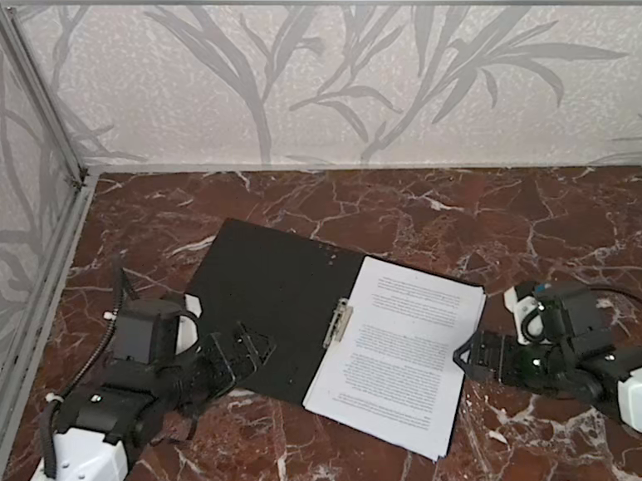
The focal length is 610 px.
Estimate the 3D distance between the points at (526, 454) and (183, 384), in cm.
50.4
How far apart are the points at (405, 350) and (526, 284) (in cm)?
23.9
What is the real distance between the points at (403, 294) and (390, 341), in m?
0.095
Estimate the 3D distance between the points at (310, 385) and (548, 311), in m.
0.387
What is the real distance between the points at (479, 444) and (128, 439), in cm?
52.9
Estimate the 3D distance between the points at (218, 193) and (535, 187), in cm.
62.8
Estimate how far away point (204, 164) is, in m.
1.270
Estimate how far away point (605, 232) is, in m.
1.154
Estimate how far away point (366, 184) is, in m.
1.225
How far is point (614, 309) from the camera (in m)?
1.036
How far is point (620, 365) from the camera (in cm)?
63.6
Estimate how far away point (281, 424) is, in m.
0.909
